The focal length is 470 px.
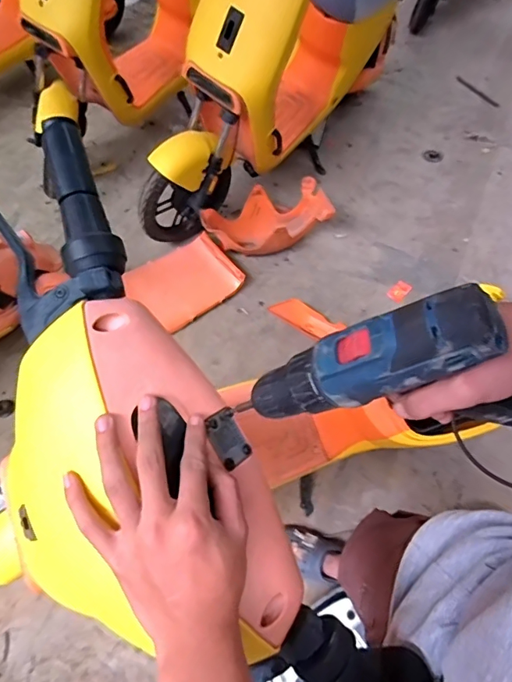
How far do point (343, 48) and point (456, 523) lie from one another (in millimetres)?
1617

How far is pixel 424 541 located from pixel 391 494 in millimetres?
831

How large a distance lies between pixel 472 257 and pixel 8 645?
181.5cm

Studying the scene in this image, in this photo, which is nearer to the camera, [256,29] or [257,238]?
[256,29]

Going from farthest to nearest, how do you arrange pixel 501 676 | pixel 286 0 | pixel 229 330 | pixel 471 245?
pixel 471 245 > pixel 229 330 > pixel 286 0 > pixel 501 676

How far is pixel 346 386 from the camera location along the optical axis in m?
0.295

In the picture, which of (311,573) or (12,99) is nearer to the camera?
(311,573)

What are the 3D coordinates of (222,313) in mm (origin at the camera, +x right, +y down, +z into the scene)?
(-115, -94, 1577)

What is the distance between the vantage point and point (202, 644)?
28.8 cm

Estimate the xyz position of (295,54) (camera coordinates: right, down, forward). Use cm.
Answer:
(14.6, -106.0, 172.5)

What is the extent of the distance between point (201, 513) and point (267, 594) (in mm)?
111

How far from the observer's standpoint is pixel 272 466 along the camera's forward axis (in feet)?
3.670

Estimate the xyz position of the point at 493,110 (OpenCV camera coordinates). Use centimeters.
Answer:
(113.6, -110.2, 223.1)

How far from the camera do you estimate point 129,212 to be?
5.711 ft

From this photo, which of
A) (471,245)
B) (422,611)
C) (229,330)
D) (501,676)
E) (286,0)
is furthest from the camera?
(471,245)

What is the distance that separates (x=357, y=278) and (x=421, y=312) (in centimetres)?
145.1

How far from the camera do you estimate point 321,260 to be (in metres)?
1.708

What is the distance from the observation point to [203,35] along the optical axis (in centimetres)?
125.5

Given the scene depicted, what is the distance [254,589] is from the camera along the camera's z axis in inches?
14.30

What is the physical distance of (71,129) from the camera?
1.349 feet

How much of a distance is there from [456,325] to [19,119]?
101.36 inches

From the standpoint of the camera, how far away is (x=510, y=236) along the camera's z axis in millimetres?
1777

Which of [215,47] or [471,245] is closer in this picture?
[215,47]
